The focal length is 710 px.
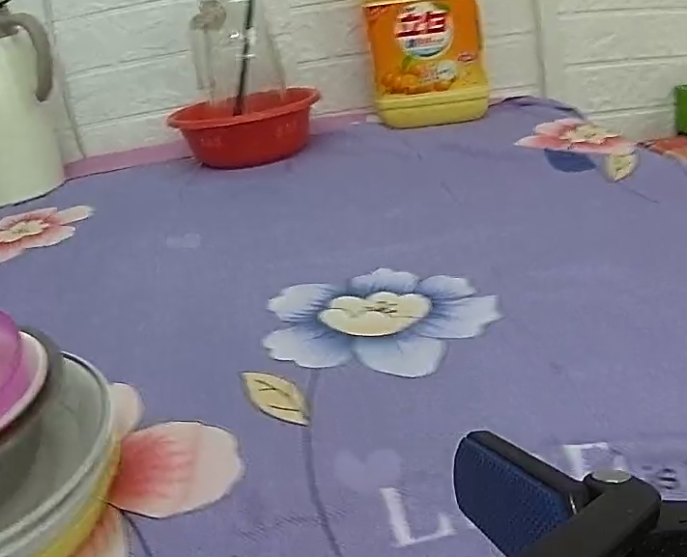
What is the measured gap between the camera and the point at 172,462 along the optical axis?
1.050 ft

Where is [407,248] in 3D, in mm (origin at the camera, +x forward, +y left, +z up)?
(521, -46, 21)

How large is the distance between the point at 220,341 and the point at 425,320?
122 mm

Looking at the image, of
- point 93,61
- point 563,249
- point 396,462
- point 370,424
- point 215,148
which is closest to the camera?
point 396,462

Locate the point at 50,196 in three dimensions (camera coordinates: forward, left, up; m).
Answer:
(0.813, 0.350, 0.099)

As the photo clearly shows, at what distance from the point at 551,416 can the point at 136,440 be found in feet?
0.653

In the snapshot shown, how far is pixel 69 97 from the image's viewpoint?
909 mm

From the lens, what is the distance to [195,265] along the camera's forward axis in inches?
21.33

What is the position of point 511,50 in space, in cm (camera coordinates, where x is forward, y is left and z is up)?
(96.1, -24.4, 31.5)

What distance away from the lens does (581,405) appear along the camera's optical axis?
12.65 inches

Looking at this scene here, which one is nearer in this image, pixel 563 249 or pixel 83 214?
pixel 563 249

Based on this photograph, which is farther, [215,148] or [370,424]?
[215,148]

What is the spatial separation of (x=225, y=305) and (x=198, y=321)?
24 millimetres

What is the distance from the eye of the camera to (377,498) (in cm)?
28.6

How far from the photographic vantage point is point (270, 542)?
268 millimetres

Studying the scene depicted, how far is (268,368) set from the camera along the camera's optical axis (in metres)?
0.392

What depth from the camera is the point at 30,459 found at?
254 mm

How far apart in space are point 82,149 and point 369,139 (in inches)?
15.92

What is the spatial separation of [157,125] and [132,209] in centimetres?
27.4

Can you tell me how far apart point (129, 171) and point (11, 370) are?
2.047 feet

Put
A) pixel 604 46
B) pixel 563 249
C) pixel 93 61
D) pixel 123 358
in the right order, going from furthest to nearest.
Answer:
pixel 604 46
pixel 93 61
pixel 563 249
pixel 123 358

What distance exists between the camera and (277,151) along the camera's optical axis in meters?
0.803
